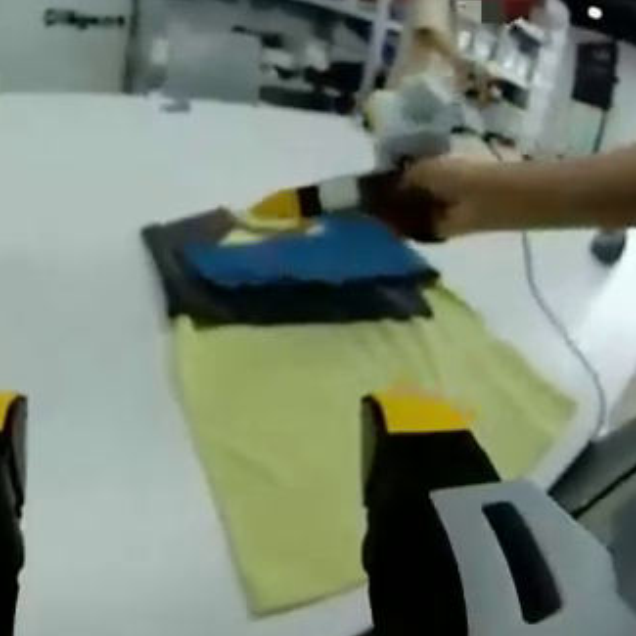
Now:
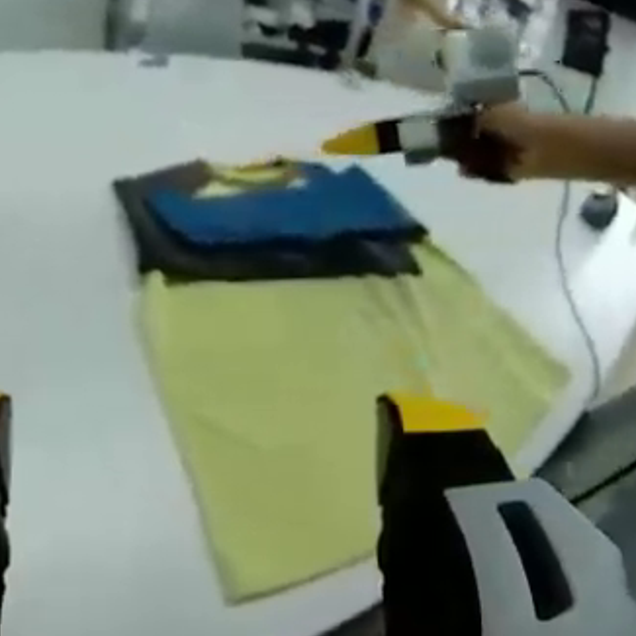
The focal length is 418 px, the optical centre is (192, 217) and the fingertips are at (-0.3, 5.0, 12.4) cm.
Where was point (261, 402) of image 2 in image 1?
[284, 437]
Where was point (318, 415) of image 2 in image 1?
[335, 450]
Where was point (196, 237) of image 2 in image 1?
[222, 282]
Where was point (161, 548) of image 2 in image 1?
[187, 569]
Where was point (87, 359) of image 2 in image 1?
[118, 396]
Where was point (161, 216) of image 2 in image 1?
[188, 262]
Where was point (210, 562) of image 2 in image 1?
[235, 580]
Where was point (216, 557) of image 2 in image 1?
[241, 575]
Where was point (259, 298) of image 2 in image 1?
[283, 341]
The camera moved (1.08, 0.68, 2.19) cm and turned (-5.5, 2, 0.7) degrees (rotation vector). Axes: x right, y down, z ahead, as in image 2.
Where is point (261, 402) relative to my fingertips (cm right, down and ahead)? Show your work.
In image 1: (284, 437)
Lens distortion: too large to triangulate
Depth ≈ 24.3 cm
Right of the camera ≈ 4.3 cm
Down from the camera ≈ 11.6 cm
From the fingertips = (right, down, depth) - fingertips = (4.3, 11.6, 24.3) - (-0.3, 5.0, 12.4) = (4.6, 6.6, 11.9) cm
Would closing now pinch that exact spot? no
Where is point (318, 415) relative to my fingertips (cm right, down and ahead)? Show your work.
In image 1: (335, 450)
Lens distortion: too large to triangulate
Depth ≈ 23.7 cm
Right of the camera ≈ 8.0 cm
Down from the camera ≈ 12.7 cm
From the fingertips = (right, down, depth) - fingertips = (8.0, 12.7, 23.7) - (-0.3, 5.0, 12.4) = (8.3, 7.7, 11.3) cm
Would closing now pinch that exact spot? no
